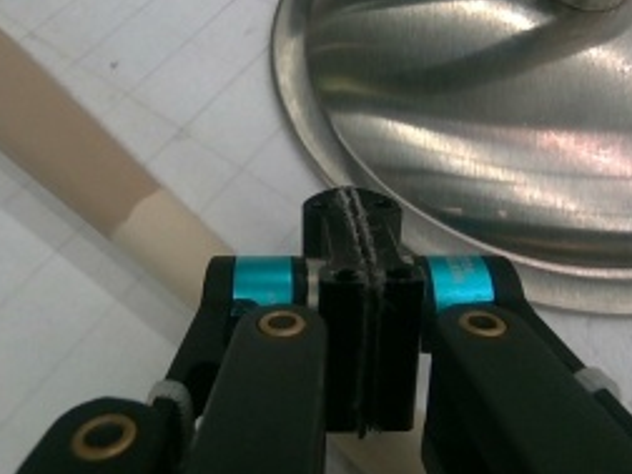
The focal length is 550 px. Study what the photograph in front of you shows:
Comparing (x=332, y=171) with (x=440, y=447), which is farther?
(x=332, y=171)

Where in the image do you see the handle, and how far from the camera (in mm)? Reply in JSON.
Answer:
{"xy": [11, 106], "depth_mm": 123}

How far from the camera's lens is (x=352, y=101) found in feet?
0.424

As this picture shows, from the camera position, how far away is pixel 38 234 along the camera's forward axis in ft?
0.388

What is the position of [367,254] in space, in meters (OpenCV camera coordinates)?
(0.007, 0.002, 0.077)

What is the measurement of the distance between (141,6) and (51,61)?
0.098 feet

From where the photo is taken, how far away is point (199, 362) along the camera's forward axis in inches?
2.68

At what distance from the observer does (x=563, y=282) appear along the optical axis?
0.110 metres

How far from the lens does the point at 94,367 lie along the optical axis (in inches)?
4.16

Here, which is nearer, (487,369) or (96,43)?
(487,369)

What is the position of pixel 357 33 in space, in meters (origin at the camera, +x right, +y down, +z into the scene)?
(0.010, -0.052, 0.139)

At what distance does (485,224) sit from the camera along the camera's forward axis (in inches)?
4.52

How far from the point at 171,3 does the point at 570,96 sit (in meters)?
0.108

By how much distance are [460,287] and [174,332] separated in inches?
2.35

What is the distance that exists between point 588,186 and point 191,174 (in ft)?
0.283

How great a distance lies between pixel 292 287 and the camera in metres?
0.076

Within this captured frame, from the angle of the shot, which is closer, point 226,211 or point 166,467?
point 166,467

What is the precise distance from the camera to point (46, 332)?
0.357 ft
